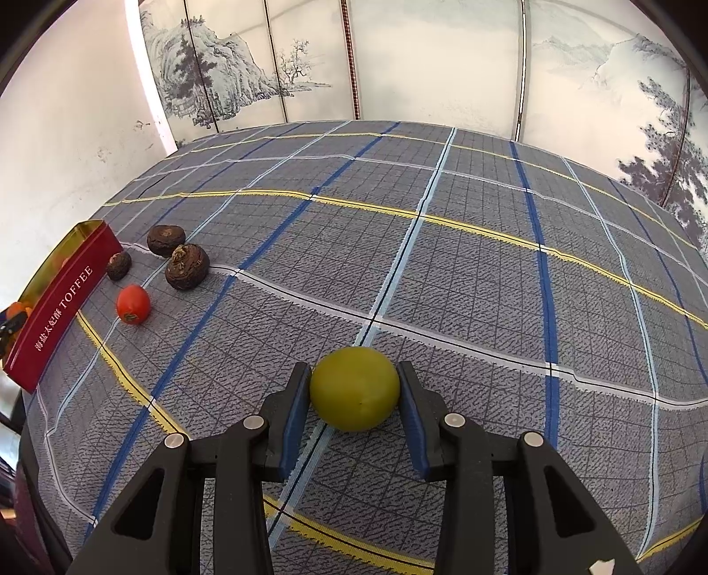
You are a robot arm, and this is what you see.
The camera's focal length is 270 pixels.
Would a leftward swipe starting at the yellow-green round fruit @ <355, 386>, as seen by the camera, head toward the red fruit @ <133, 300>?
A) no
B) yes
B) yes
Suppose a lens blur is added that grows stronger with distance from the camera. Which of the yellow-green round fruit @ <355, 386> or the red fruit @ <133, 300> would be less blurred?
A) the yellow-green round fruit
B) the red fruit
A) the yellow-green round fruit
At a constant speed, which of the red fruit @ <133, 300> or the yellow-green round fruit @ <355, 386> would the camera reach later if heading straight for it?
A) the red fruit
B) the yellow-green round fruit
A) the red fruit
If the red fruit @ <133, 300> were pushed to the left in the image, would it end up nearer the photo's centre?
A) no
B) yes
A) no
